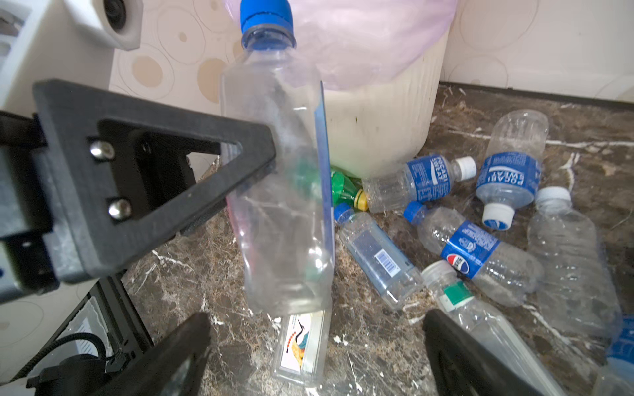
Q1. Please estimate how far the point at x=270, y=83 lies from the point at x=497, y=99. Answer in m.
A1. around 0.469 m

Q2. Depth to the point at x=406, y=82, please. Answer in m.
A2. around 0.253 m

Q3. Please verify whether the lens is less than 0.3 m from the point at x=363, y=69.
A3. yes

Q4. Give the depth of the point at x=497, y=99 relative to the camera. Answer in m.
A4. around 0.402 m

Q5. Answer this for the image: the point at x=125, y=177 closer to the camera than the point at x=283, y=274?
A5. yes

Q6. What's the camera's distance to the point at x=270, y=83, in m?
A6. around 0.110 m

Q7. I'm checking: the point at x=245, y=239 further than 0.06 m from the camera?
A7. yes

